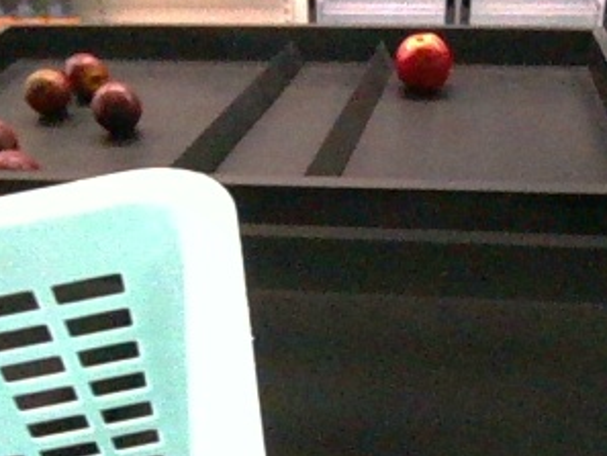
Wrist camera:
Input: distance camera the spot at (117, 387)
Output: The spot at (117, 387) sits about 14.0 in away.
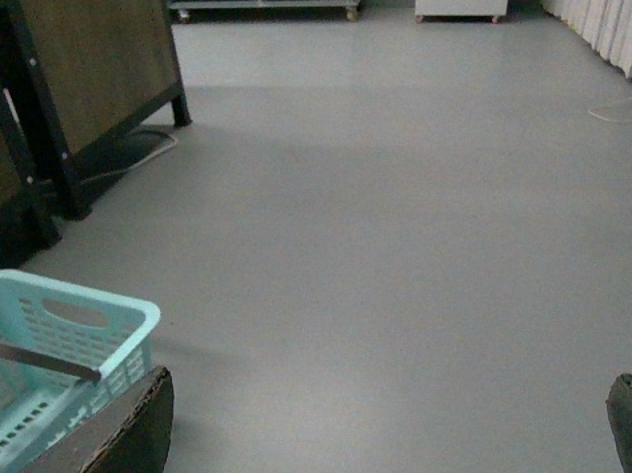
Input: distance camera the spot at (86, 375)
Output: The spot at (86, 375) sits about 22.9 in away.
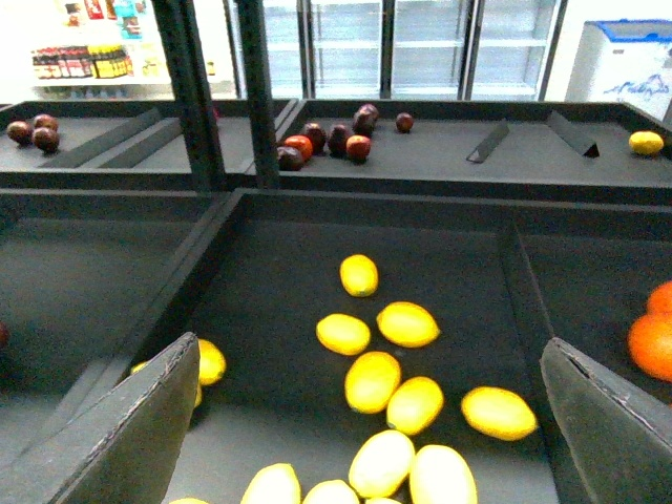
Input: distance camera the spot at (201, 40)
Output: The spot at (201, 40) sits about 32.6 in away.
